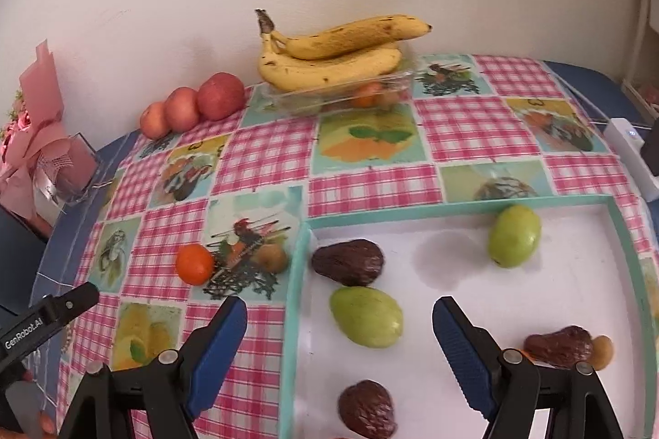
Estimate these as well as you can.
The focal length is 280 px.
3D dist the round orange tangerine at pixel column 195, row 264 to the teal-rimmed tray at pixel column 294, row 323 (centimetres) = 11.3
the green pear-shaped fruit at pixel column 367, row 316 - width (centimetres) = 4.6
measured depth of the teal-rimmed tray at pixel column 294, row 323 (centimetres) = 18.9
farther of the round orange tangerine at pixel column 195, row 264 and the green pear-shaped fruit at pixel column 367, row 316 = round orange tangerine
